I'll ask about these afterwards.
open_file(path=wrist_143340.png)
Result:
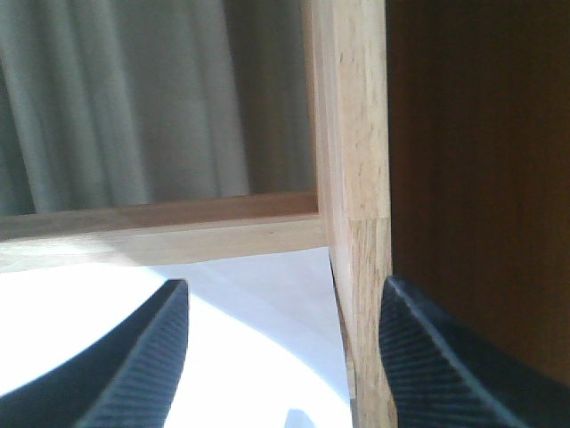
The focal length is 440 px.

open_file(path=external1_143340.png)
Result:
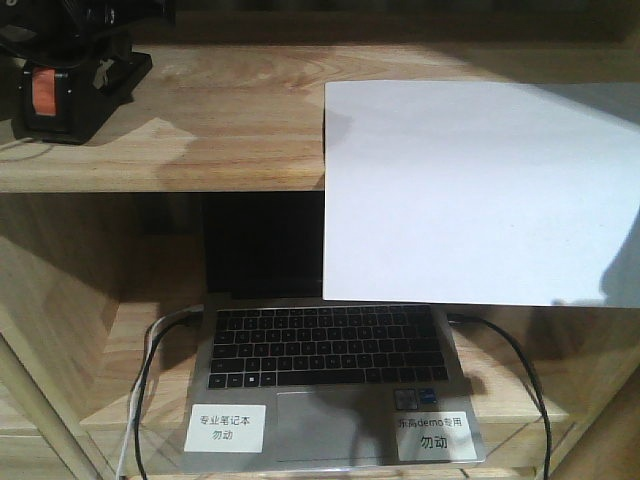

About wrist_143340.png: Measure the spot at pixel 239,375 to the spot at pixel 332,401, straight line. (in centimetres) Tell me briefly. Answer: Estimated: 5.6 centimetres.
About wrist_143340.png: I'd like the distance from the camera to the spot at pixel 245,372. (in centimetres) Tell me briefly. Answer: That's 22.9 centimetres.
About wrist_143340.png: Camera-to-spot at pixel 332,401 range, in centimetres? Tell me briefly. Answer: Depth: 19.5 centimetres.
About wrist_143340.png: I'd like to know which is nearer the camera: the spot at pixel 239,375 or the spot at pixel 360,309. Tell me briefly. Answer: The spot at pixel 360,309 sits closer.
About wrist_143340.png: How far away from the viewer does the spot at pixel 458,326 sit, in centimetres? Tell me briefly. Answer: About 8.8 centimetres.
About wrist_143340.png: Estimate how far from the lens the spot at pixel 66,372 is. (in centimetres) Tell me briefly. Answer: The depth is 7.2 centimetres.
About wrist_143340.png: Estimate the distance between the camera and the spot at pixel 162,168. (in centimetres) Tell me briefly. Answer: I'd say 57.5 centimetres.
